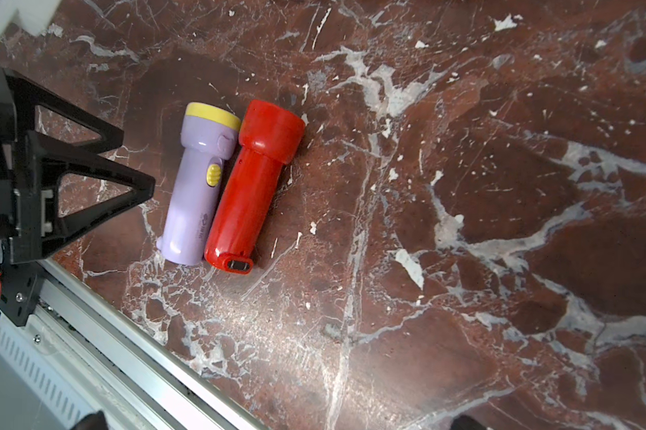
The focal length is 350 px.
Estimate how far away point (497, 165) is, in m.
0.219
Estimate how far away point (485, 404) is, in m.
0.211
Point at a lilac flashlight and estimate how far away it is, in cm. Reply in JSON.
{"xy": [211, 125], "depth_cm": 26.6}
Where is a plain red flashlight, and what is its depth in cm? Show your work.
Position in the image: (273, 130)
Edges: (219, 268), (280, 108)
Span in pixels = √((280 − 219)² + (268 − 108)²) = 171 px
Real span ≈ 11.6 cm
Depth = focal length × real span ÷ span in pixels = 350 × 11.6 ÷ 171 = 23.7 cm
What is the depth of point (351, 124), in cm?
26.2
